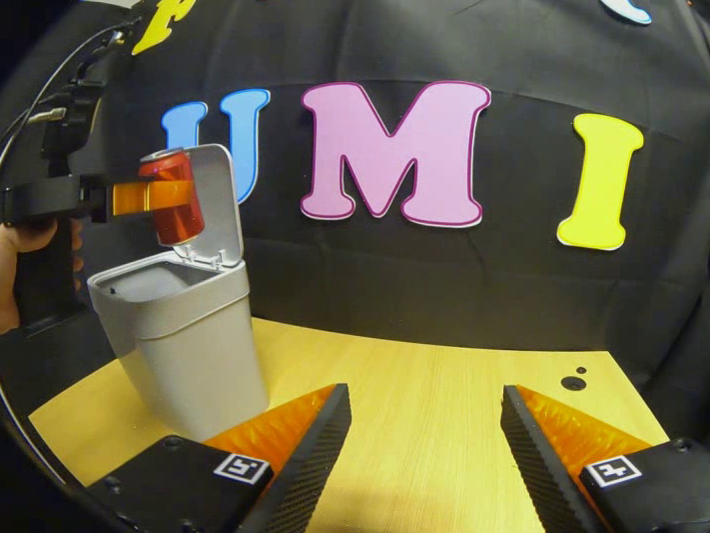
Determine the distance from the spot at 406,451 to the open bin near 183,345. roughly 13.7 in
Let me know the depth of the upright lid near 218,195. roughly 16.0 in
How far does the camera sit from the wooden desktop near 422,394? roughly 20.6 in
Where along the depth axis is the spot at 396,170, counting from the camera? roughly 21.0 in
From where this photo was taken, how far away is the open bin near 183,345? roughly 13.3 in
how about the spot at 362,452, is it farther than 7.7 in from the camera
True or false? true
